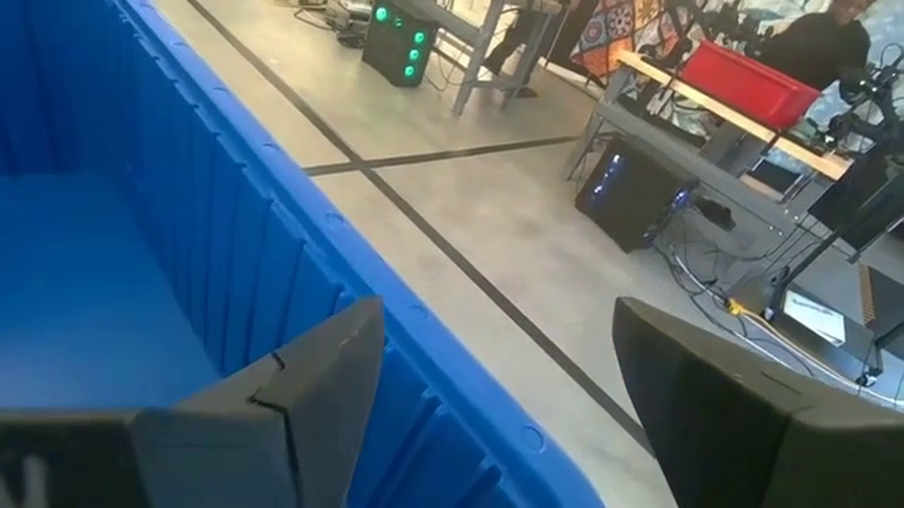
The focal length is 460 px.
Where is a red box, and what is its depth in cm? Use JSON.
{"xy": [767, 96], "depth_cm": 214.0}
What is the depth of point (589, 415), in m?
1.566
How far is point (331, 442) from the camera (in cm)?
7.9
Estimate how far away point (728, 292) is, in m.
2.489
